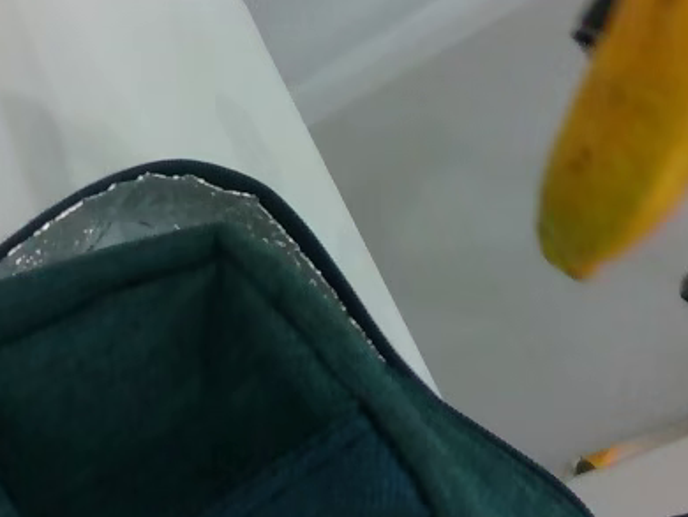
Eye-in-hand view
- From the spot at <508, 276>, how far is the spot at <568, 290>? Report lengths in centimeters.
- roughly 8.2 centimeters
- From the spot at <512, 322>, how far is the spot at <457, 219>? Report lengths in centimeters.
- roughly 16.7 centimeters
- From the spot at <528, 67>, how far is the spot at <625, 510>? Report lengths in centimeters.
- roughly 65.2 centimeters
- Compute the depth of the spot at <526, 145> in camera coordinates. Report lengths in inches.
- roughly 57.6 inches
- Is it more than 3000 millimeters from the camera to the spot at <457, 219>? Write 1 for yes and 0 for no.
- 0
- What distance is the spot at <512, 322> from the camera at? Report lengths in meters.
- roughly 1.544 meters
